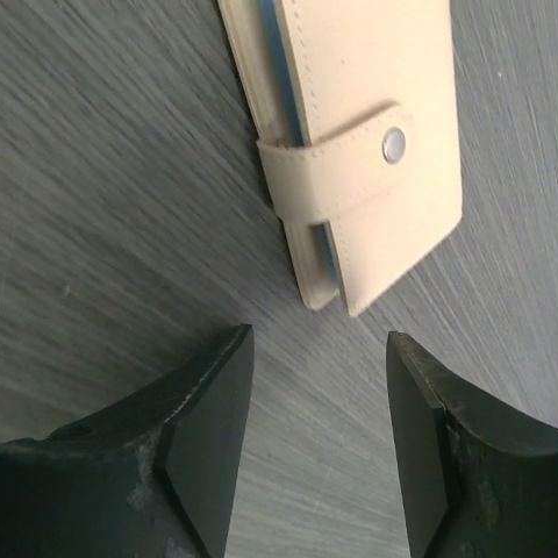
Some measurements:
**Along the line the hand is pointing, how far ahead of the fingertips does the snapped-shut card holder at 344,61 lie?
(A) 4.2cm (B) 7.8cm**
A

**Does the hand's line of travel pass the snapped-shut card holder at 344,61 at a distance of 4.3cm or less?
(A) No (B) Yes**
A

